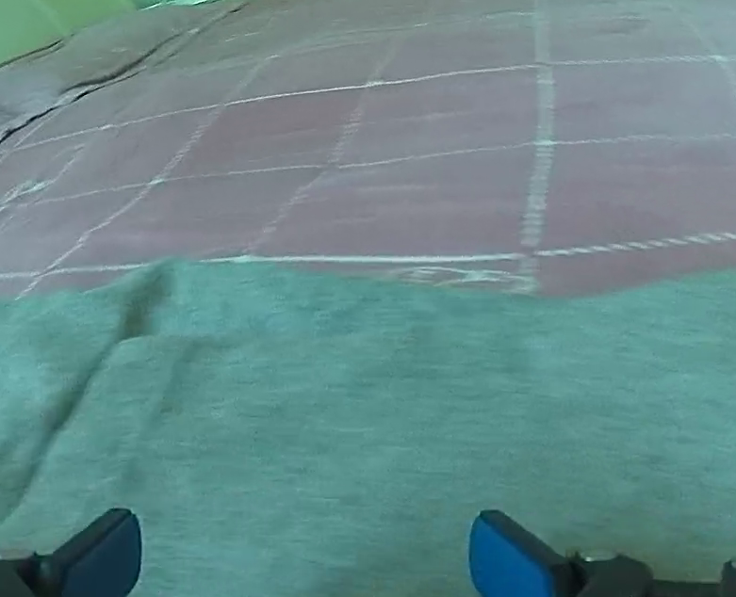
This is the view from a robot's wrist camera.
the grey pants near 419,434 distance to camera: 23.3 cm
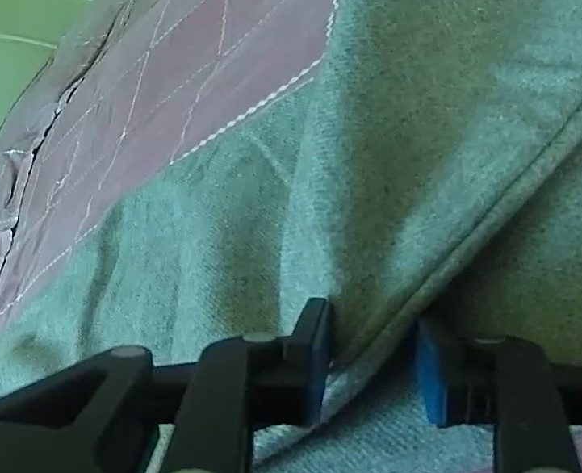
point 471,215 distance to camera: 13.1 cm
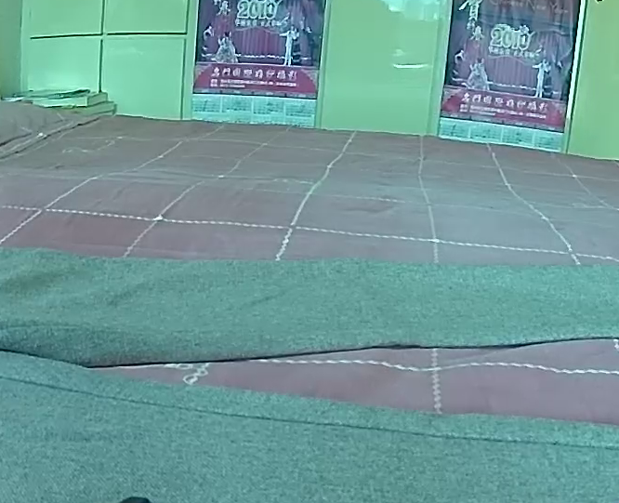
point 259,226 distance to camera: 74.4 cm
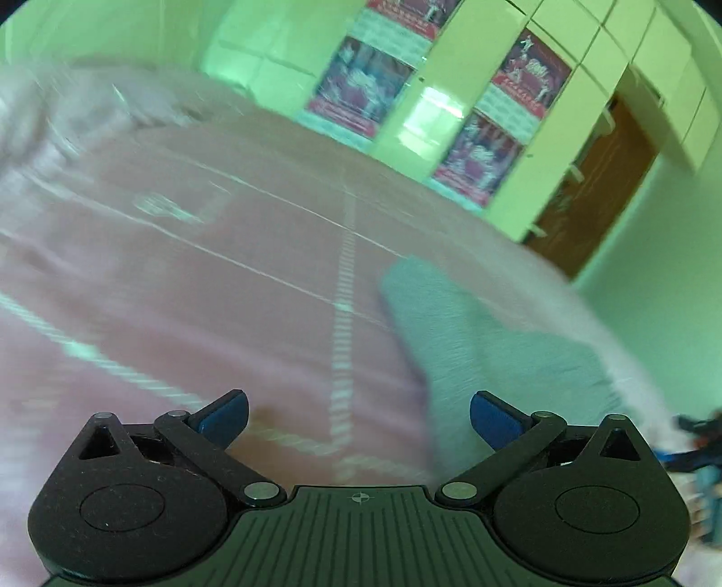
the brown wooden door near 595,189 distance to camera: 210.9 cm
